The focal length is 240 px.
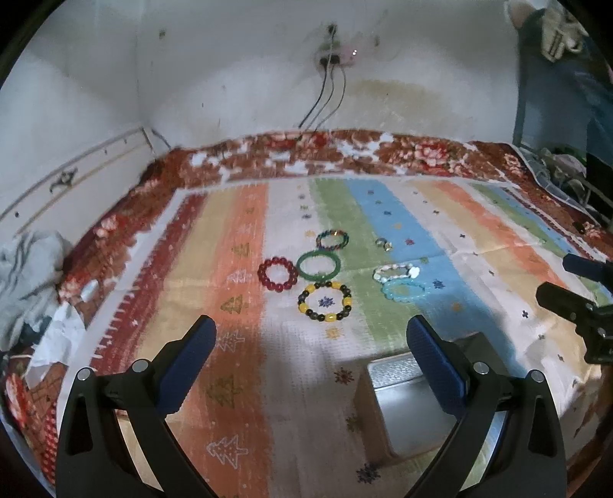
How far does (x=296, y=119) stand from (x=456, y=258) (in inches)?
36.59

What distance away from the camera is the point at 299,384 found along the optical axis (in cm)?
22.6

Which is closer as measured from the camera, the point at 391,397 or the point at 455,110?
the point at 391,397

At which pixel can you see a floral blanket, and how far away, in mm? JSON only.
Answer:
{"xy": [402, 153], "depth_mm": 885}

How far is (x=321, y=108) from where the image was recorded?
94.8 centimetres

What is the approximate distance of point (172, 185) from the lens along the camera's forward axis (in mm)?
710

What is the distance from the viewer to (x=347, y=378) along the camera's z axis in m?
0.233

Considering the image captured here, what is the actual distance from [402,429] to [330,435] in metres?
0.074

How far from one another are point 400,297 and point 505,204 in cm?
67.6

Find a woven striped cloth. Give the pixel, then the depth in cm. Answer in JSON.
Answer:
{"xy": [238, 238], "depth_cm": 45.9}

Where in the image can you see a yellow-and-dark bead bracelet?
(325, 301)

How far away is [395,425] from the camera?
0.593 feet

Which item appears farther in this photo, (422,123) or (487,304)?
(422,123)

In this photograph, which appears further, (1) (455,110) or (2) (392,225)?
(1) (455,110)

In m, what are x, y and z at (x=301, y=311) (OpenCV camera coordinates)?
(-0.012, 0.080, 0.313)

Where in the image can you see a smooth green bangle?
(318, 266)

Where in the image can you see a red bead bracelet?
[277,274]

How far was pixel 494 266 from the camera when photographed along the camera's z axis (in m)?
0.370

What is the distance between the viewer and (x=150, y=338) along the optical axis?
0.260 meters

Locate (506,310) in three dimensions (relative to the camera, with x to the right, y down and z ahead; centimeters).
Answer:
(32.0, 9.6, 27.8)

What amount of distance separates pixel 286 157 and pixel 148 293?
70.7 cm

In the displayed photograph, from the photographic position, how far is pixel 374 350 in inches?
10.19
